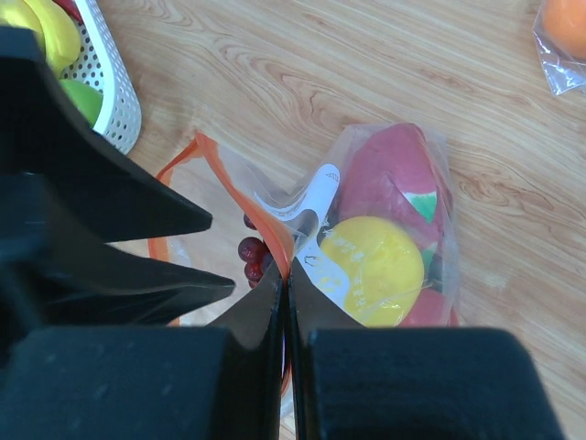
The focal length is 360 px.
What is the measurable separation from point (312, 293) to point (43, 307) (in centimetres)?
7.0

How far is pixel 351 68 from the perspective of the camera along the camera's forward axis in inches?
14.03

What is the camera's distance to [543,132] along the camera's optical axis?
321 mm

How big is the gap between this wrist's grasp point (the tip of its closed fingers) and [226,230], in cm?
22.9

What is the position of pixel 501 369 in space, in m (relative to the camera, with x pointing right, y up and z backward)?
(0.019, -0.013, -0.031)

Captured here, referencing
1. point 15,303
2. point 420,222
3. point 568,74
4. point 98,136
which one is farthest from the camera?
point 568,74

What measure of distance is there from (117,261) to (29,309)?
0.102 ft

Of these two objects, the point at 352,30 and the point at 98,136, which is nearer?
the point at 98,136

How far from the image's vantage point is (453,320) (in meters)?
0.31

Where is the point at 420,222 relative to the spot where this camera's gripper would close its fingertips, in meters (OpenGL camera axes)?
(0.089, 0.018, -0.088)

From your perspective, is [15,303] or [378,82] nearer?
[15,303]

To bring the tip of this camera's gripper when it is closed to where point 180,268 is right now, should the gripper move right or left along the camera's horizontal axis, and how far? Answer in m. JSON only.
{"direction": "left", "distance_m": 0.043}

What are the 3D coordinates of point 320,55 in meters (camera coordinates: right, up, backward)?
(0.032, 0.167, -0.363)

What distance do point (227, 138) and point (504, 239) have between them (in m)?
0.29

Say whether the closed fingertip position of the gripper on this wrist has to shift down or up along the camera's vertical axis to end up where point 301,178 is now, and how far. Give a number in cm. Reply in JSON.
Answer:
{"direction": "up", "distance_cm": 6.1}

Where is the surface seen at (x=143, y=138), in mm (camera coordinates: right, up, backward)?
(-162, 89, -393)

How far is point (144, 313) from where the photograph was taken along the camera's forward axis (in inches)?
5.44

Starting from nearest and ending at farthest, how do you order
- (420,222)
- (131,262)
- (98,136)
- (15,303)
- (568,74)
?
(15,303), (131,262), (98,136), (420,222), (568,74)

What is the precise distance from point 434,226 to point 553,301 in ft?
0.55

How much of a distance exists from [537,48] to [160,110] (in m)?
0.38

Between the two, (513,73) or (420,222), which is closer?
(420,222)

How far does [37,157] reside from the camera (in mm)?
126

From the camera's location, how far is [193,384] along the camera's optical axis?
3.1 centimetres

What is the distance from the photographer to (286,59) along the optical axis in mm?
369

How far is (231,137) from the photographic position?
375 mm

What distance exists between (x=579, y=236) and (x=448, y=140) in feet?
0.46

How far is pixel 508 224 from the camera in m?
0.32
